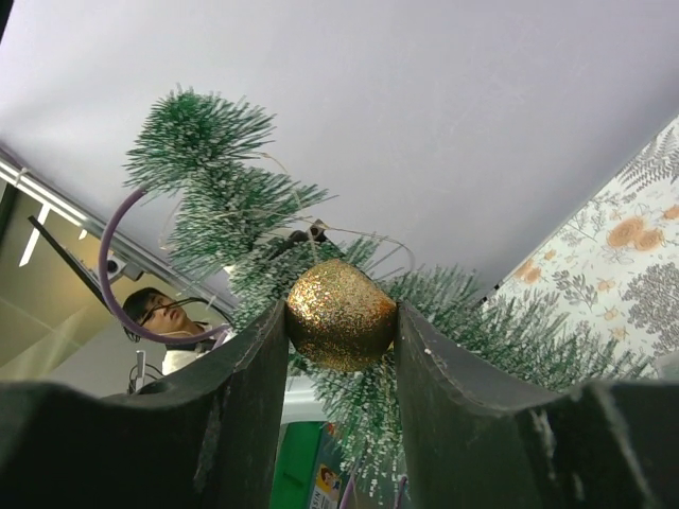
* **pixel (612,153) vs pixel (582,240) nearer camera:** pixel (582,240)
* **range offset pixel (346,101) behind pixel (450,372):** 593 mm
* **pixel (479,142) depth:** 670 mm
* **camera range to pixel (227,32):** 653 mm
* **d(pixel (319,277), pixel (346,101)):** 596 mm
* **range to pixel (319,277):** 137 mm
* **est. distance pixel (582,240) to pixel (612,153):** 194 mm
